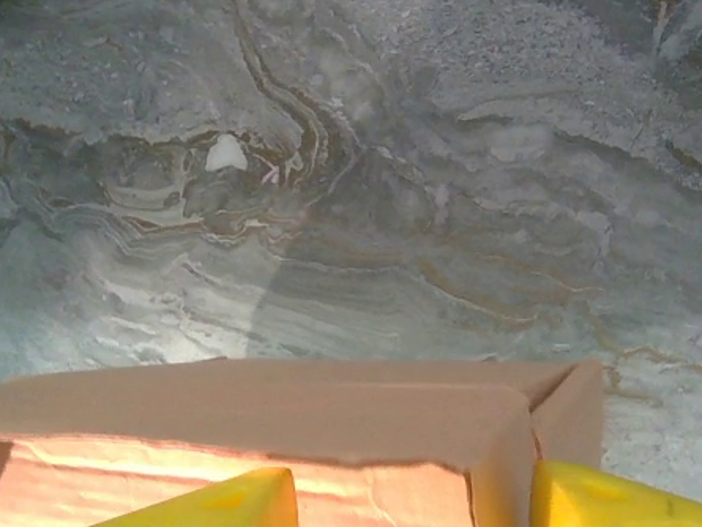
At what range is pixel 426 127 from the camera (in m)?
0.26

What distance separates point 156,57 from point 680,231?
254mm

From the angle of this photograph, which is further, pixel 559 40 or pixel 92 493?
pixel 559 40

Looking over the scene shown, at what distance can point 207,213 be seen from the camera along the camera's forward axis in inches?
11.37

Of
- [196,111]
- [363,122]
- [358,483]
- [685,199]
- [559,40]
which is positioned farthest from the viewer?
[196,111]

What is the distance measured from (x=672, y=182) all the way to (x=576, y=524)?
184mm

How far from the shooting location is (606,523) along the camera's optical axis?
0.07 m

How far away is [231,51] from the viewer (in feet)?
0.98

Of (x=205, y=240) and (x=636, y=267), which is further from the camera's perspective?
(x=205, y=240)

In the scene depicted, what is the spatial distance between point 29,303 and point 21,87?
0.12 m

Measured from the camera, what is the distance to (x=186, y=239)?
291 mm

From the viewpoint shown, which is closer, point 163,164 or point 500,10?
point 500,10

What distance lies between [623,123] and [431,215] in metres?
0.08

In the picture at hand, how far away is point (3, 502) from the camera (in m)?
0.16

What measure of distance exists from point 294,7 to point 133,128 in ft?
0.32

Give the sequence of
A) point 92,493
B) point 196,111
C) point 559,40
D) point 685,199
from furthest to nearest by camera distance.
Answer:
point 196,111 > point 559,40 > point 685,199 > point 92,493

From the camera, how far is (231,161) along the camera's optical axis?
0.946ft

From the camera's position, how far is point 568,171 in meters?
0.23

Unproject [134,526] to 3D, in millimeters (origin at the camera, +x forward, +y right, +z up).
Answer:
(75, -26, -31)

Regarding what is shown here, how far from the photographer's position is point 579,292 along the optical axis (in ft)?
0.73

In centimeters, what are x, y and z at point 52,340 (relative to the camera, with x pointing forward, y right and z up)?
(31.0, -14.3, -3.7)

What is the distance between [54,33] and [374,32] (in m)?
0.18

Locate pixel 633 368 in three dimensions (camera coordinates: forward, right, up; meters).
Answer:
(0.213, 0.102, -0.038)
